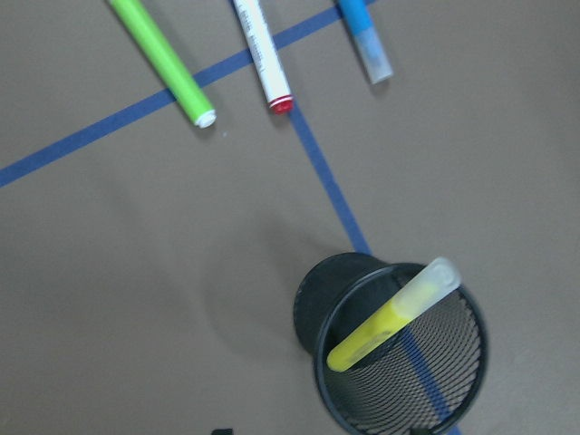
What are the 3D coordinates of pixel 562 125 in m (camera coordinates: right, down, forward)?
(0.209, -0.072, 0.322)

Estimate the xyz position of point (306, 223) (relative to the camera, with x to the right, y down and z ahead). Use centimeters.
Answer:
(1.2, 0.3, 29.6)

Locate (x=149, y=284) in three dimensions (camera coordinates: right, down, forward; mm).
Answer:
(-95, 44, 282)

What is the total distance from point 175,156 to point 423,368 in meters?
0.226

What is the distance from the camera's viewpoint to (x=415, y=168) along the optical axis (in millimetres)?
306

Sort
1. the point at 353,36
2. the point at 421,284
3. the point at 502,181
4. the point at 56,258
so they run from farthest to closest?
the point at 502,181, the point at 353,36, the point at 56,258, the point at 421,284

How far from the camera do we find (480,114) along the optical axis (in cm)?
31.3

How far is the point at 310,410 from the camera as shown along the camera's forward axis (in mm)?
298

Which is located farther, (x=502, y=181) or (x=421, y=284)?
(x=502, y=181)

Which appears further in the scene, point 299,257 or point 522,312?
point 522,312

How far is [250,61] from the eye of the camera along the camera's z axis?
290 mm

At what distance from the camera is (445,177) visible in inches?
12.19

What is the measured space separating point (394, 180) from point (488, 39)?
0.423 ft

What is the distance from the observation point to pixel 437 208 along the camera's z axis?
1.014 ft

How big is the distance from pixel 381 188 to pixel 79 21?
23.2cm

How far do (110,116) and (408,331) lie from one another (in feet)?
0.828

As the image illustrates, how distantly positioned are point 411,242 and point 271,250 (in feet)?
0.337

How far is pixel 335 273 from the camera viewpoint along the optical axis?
28.1cm

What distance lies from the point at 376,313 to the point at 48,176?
22.3 cm

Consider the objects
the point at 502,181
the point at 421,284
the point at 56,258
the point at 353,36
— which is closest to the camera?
the point at 421,284

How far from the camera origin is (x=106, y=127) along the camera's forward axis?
27.7 centimetres

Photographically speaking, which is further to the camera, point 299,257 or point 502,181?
point 502,181

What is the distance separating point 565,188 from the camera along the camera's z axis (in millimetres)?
323
